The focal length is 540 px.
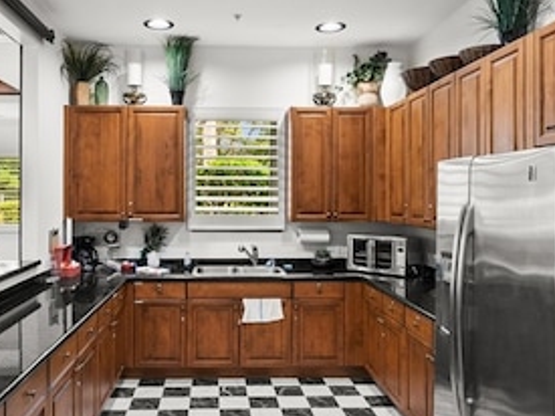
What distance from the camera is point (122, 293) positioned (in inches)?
167

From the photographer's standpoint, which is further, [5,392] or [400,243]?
[400,243]

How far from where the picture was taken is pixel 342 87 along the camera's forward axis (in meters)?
5.14

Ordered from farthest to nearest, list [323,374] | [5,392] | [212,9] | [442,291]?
[323,374]
[212,9]
[442,291]
[5,392]

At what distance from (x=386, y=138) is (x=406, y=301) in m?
1.59

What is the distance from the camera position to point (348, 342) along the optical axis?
4.62 m

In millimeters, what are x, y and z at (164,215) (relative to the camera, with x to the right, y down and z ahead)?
(-1014, 60, 4699)

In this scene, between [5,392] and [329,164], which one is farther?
[329,164]

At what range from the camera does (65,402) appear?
8.50 feet

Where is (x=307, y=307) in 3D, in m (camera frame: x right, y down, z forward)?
(0.23, 0.83, 4.59)

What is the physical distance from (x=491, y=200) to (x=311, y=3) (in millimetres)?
2338

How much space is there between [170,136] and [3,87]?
54.8 inches

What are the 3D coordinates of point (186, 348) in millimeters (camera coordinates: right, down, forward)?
(-772, 1162, 4464)

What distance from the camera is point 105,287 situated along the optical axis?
3.81 m

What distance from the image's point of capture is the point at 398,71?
5134 mm

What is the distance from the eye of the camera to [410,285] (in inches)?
167

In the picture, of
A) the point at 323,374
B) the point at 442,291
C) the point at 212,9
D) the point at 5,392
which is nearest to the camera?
the point at 5,392

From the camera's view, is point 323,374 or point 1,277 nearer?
point 1,277

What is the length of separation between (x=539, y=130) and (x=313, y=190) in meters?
2.53

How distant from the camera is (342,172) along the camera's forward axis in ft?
15.9

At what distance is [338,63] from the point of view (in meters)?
5.19

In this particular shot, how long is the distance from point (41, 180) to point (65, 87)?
1.01 m

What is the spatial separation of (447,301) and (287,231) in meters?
2.73
